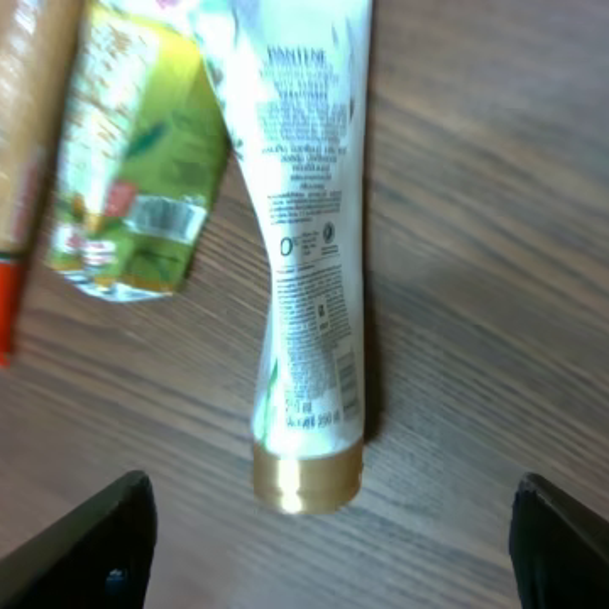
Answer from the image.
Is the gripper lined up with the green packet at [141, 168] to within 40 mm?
No.
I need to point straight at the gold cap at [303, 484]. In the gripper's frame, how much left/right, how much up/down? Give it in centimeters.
left 1.0, then down 7.9
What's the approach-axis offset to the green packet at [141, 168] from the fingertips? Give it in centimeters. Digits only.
14.3
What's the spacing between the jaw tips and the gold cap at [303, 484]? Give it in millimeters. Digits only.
120
